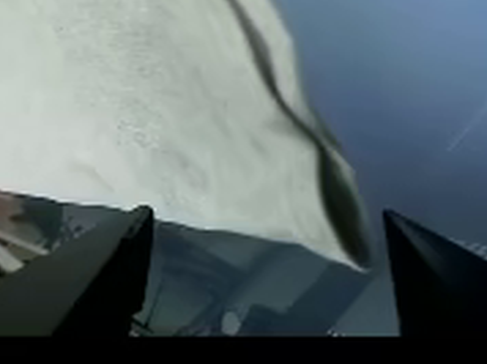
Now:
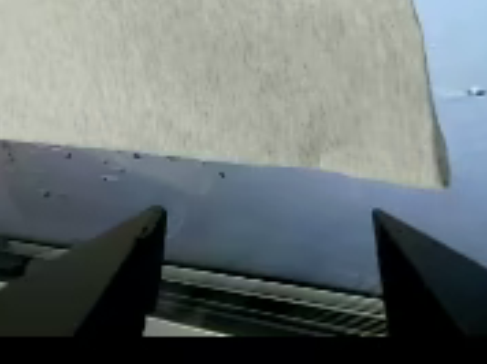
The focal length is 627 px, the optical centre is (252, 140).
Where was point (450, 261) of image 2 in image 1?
on the gripper
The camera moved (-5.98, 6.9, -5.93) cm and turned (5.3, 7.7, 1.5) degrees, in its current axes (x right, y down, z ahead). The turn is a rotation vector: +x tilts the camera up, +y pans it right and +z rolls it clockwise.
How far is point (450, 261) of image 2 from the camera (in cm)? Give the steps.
In image 1: it moves with the camera, so can't triangulate
Depth ~ 12.9 cm
